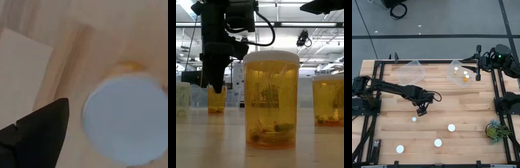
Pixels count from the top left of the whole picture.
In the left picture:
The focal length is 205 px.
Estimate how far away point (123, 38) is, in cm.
15.3
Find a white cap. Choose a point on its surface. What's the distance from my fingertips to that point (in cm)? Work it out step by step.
Where the fingertips would meet: pixel (133, 109), depth ≈ 11.0 cm
White cap: pixel (129, 118), depth ≈ 9.5 cm
Forward = object depth - fingertip depth = 9.5 - 11.0 = -1.5 cm
Right of the fingertips ≈ -0.3 cm
Down from the fingertips ≈ 0.2 cm
Total distance = √(forward² + right² + down²) = √((-1.5)² + (-0.3)² + 0.2²) = 1.5 cm
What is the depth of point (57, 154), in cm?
9.5
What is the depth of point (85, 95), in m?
0.164
